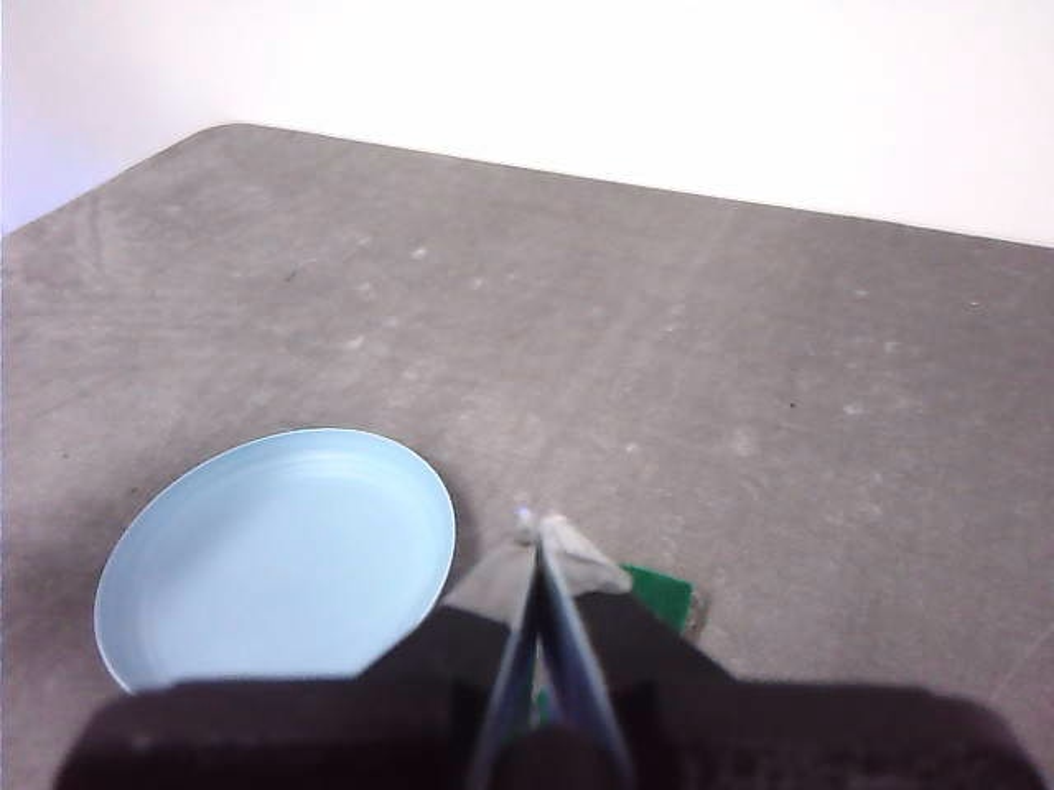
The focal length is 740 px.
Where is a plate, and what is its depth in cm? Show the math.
Location: (293, 555)
Endpoints: (104, 568), (453, 543)
Apparent size = sqrt((453 - 104)**2 + (568 - 543)**2) = 350 px
Actual size ~ 19.4 cm
Depth = focal length * actual size / apparent size = 740 * 19.4 / 350 = 41.0 cm
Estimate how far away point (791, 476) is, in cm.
48.4
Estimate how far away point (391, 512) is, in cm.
46.9
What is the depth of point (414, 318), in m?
0.64
